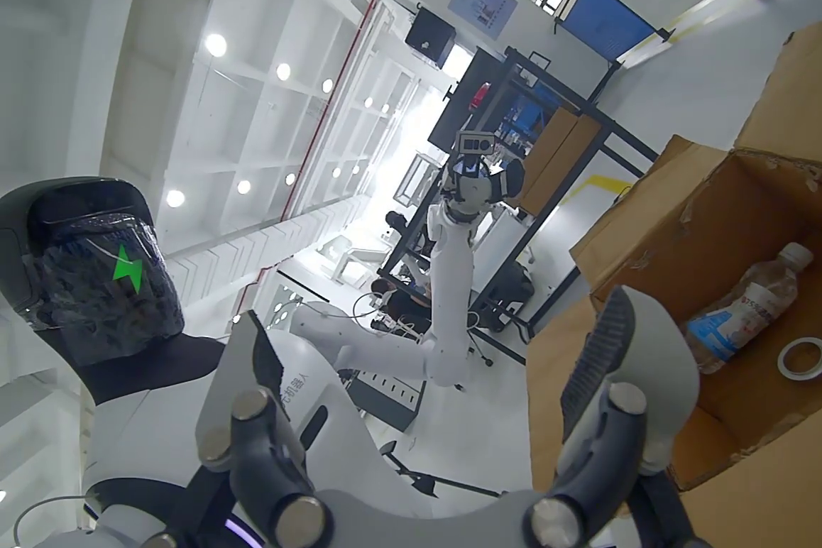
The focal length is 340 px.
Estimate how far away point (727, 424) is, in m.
0.354
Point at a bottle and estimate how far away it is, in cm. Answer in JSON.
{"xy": [764, 292], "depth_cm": 35.1}
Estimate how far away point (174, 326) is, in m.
0.436
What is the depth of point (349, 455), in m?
0.470
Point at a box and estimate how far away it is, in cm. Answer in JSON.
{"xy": [566, 136], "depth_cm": 94.9}
